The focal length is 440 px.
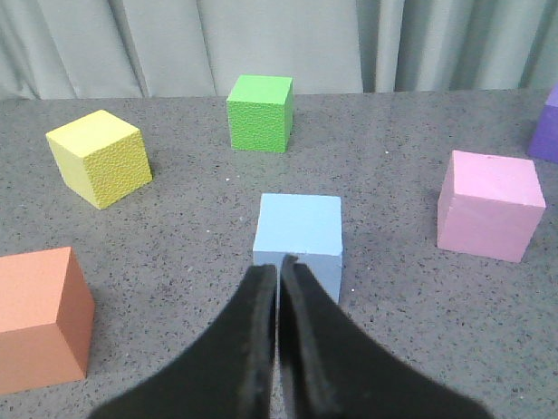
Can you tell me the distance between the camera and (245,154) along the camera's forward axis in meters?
0.482

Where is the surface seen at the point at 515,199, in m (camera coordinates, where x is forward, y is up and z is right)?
(0.326, 0.007, 0.172)

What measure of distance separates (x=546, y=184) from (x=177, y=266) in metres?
0.355

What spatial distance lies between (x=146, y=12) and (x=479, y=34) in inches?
16.77

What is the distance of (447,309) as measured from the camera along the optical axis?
12.93 inches

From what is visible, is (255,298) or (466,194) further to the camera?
(466,194)

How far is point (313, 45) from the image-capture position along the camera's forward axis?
1.800 ft

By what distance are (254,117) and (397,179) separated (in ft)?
0.518

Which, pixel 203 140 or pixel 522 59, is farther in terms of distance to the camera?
pixel 522 59

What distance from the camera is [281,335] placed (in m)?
0.110

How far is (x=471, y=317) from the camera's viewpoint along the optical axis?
32.4 cm

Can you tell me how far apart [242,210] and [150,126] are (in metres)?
0.196

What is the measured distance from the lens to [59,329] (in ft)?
0.849

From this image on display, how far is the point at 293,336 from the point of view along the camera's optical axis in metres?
0.091

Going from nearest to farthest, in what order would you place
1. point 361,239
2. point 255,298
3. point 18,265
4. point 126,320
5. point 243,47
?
1. point 255,298
2. point 18,265
3. point 126,320
4. point 361,239
5. point 243,47

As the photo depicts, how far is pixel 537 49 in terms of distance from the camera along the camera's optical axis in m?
0.603

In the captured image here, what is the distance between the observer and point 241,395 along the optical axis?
0.203 ft

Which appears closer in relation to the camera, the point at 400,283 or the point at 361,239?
the point at 400,283

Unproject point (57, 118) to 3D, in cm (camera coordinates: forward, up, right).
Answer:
(55.0, 11.3, -27.5)

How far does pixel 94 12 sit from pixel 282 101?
0.261 metres

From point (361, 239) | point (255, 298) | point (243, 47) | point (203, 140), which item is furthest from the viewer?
point (243, 47)

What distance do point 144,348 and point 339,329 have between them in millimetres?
258

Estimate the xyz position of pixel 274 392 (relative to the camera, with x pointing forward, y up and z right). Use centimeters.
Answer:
(29.1, -11.7, -0.3)
